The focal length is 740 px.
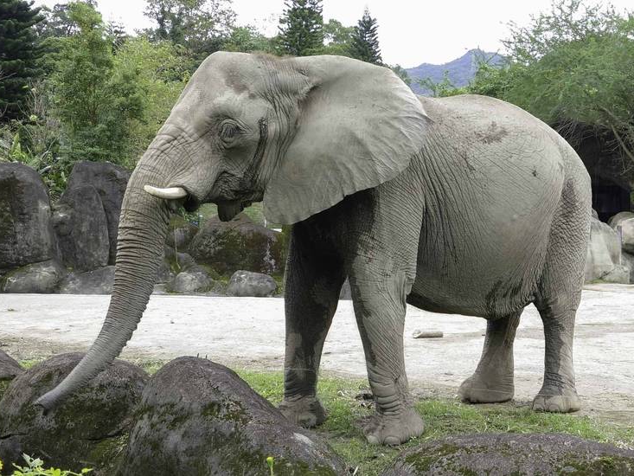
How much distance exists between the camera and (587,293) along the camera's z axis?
16883mm

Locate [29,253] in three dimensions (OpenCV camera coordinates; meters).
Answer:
(-7.01, 0.37, 17.92)

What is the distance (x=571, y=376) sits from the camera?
208 inches

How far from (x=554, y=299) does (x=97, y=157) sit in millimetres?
21131

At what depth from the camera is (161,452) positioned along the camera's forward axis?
3219 millimetres

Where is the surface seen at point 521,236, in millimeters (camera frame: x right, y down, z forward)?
(1312, -8, 4753)

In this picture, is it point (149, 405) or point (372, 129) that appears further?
point (372, 129)

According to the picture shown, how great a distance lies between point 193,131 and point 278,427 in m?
1.63

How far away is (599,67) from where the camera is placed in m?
26.4

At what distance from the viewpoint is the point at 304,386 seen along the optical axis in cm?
480

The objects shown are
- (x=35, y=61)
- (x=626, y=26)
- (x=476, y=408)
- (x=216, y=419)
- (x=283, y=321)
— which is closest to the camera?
(x=216, y=419)

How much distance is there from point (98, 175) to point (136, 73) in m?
6.60

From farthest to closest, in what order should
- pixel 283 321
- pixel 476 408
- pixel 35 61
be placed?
pixel 35 61 > pixel 283 321 > pixel 476 408

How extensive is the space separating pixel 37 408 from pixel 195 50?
4694 cm

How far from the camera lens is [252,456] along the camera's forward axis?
297cm

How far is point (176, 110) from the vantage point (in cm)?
393

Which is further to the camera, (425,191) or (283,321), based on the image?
(283,321)

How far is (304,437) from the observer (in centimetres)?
309

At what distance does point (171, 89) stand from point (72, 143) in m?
8.39

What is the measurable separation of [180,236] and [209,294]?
280 cm

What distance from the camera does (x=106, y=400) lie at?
13.0ft

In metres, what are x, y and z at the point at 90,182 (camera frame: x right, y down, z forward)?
(-5.93, -1.46, 19.20)
